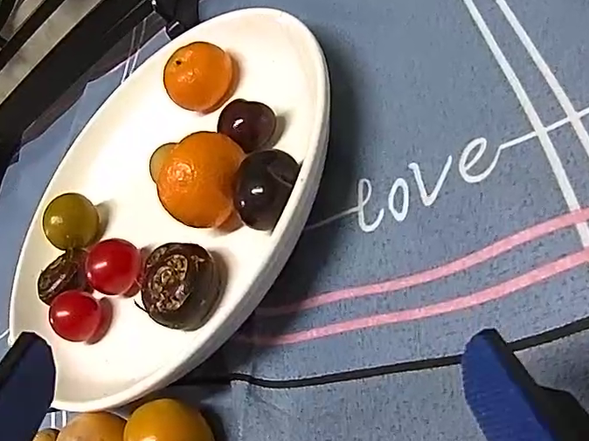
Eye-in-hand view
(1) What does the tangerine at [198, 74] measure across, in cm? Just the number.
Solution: 4.4
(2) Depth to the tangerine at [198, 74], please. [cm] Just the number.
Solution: 31.9
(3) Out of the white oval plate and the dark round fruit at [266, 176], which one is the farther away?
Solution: white oval plate
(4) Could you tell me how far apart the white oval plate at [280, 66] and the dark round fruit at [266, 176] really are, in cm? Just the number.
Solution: 9.2
